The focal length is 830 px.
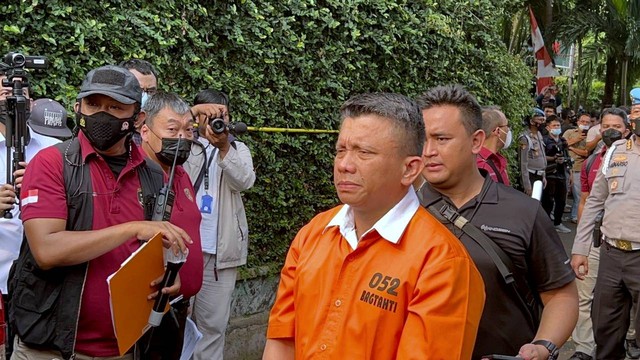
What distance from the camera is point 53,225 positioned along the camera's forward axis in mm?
3631

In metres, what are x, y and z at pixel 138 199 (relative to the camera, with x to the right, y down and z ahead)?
(-0.87, 0.09, 3.96)

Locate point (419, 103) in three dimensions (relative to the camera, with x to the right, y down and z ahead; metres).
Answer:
(0.49, -0.37, 4.06)

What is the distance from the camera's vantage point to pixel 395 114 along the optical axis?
2.80m

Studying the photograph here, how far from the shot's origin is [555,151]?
15578mm

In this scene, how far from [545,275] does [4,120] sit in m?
3.09

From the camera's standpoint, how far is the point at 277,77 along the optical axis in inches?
289

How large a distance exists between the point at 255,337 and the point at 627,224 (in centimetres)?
336

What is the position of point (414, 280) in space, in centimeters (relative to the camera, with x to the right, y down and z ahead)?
(30, 32, 263)

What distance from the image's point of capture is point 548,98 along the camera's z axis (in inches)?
744

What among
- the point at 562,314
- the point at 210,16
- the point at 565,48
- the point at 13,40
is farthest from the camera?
the point at 565,48

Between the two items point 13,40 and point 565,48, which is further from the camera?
point 565,48

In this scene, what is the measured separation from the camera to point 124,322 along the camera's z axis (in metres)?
3.67

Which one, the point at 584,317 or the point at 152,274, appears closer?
the point at 152,274

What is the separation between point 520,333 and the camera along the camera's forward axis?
3680mm

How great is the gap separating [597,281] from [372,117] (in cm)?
496

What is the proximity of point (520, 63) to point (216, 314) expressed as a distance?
7599 millimetres

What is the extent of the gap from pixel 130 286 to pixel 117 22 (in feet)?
9.74

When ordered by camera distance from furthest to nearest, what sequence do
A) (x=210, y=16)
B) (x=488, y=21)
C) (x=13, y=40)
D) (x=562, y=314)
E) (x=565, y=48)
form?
(x=565, y=48), (x=488, y=21), (x=210, y=16), (x=13, y=40), (x=562, y=314)

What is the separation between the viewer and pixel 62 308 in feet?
11.9

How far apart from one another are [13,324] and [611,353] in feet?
16.9

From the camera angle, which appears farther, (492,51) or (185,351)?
(492,51)

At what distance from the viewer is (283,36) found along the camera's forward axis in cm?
738
